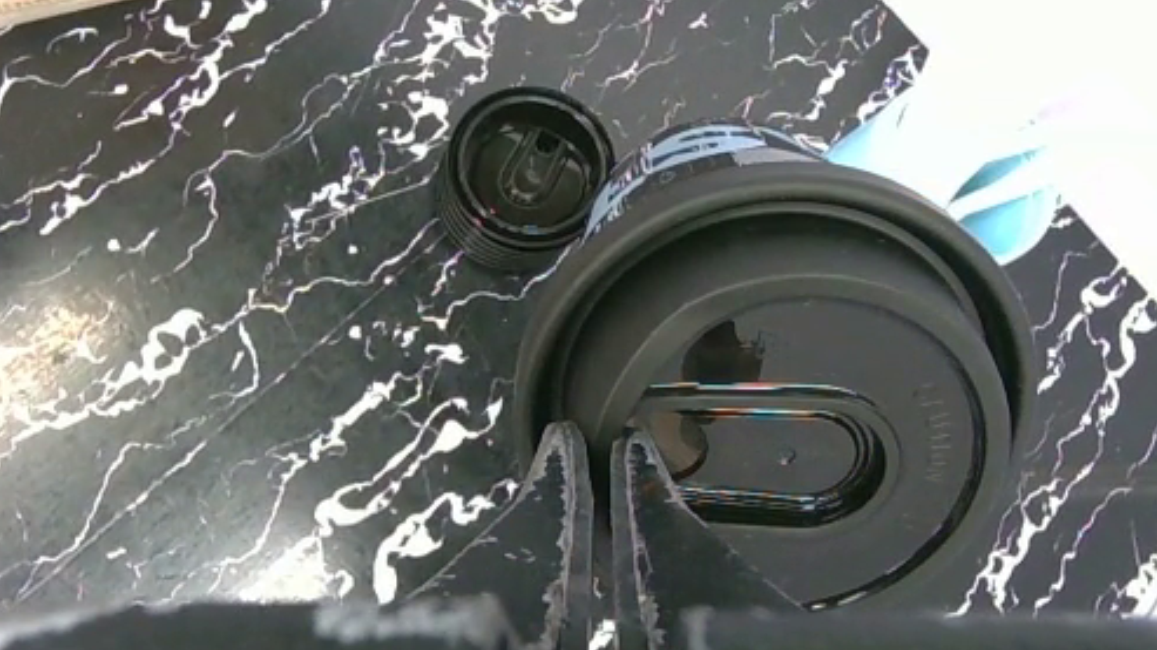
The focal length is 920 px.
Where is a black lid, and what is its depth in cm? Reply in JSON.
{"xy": [526, 160], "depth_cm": 50.5}
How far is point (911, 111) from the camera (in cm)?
47.2
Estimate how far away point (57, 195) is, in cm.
49.5
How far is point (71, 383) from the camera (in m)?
0.480
